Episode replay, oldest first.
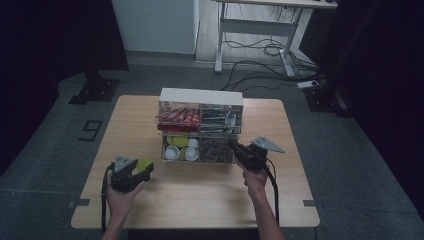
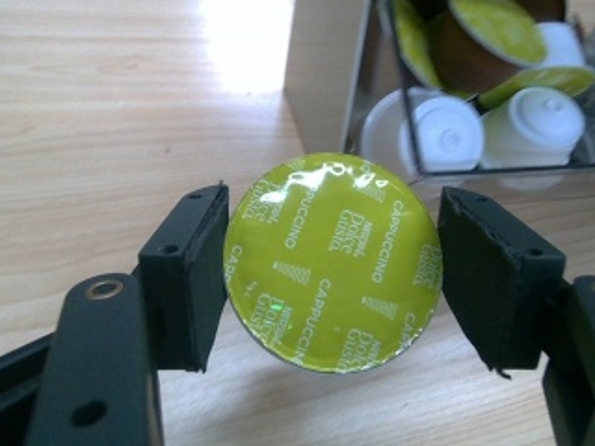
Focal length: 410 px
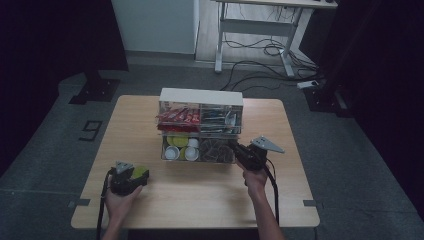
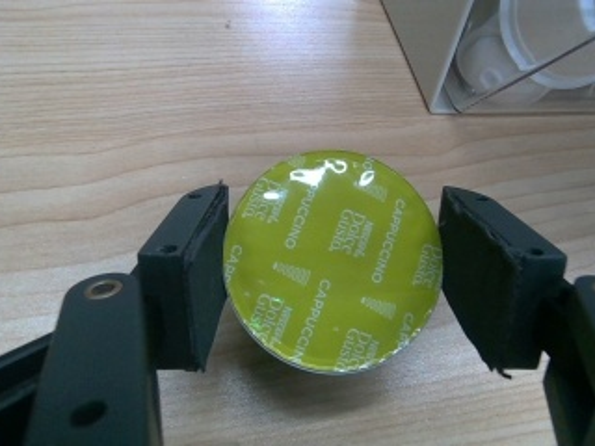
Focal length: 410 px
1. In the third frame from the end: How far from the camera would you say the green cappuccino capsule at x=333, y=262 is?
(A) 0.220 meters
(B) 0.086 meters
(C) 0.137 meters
(B)
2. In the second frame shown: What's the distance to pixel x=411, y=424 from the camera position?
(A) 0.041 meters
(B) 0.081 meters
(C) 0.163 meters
(C)
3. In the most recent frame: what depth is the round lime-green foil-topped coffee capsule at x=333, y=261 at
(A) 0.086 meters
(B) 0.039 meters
(A)
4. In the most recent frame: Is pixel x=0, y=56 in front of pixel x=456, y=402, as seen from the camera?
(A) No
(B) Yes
(A)
